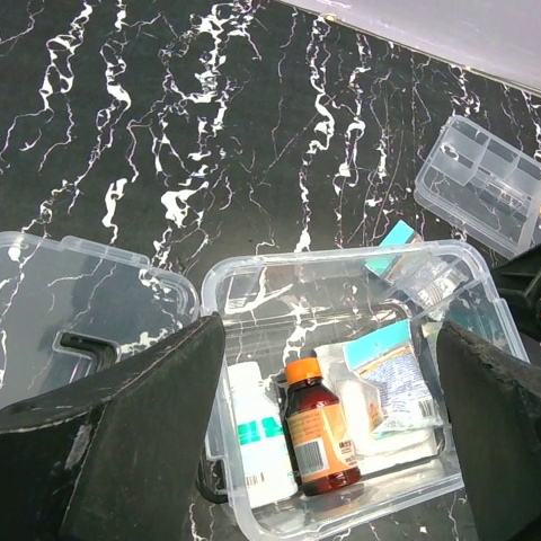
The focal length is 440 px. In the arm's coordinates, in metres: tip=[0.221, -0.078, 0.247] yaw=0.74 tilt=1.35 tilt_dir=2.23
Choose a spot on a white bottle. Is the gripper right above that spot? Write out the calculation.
White bottle: at (265, 453)
Spot straight below the gripper: (240, 414)
Gap right in the picture ~ 0.020 m
Gap up in the picture ~ -0.026 m
Picture right, in the arm's axes = (cos(yaw), sin(yaw)) = (cos(0.74), sin(0.74)) = (0.738, 0.674)
Picture up, in the arm's axes = (-sin(yaw), cos(yaw)) = (-0.674, 0.738)
Move = gap right * picture right + gap up * picture up = 0.020 * (0.738, 0.674) + (-0.026) * (-0.674, 0.738) = (0.032, -0.006) m
Goal = tip + move = (0.221, -0.078) + (0.032, -0.006) = (0.253, -0.084) m
Distance to move = sqrt(0.032**2 + (-0.006)**2) = 0.033 m
Lined up (within 0.02 m)? 0.033 >= 0.02, so no
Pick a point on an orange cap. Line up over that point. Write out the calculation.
Orange cap: at (304, 369)
Spot straight below the gripper: (240, 414)
Gap right in the picture ~ 0.049 m
Gap up in the picture ~ 0.038 m
Picture right, in the arm's axes = (cos(yaw), sin(yaw)) = (cos(0.74), sin(0.74)) = (0.738, 0.674)
Picture up, in the arm's axes = (-sin(yaw), cos(yaw)) = (-0.674, 0.738)
Move = gap right * picture right + gap up * picture up = 0.049 * (0.738, 0.674) + 0.038 * (-0.674, 0.738) = (0.011, 0.061) m
Goal = tip + move = (0.221, -0.078) + (0.011, 0.061) = (0.232, -0.017) m
Distance to move = sqrt(0.011**2 + 0.061**2) = 0.062 m
Lined up already (within 0.02 m)? 0.062 >= 0.02, so no
